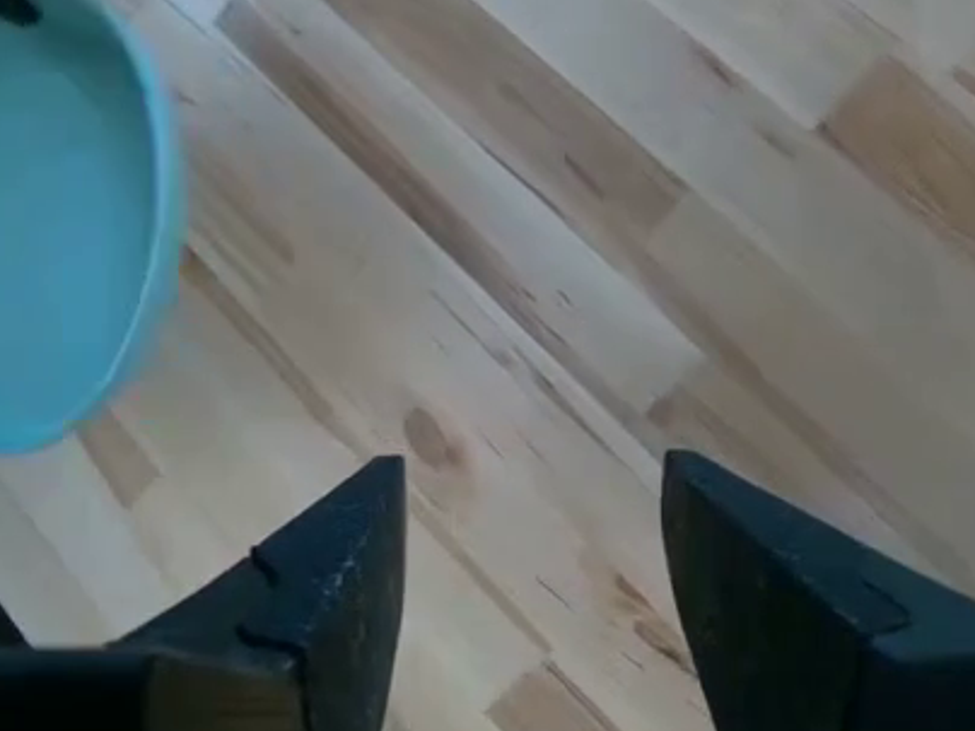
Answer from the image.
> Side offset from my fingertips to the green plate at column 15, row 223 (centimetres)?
19.7 centimetres to the left
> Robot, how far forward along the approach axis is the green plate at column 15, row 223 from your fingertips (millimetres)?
Approximately 226 millimetres
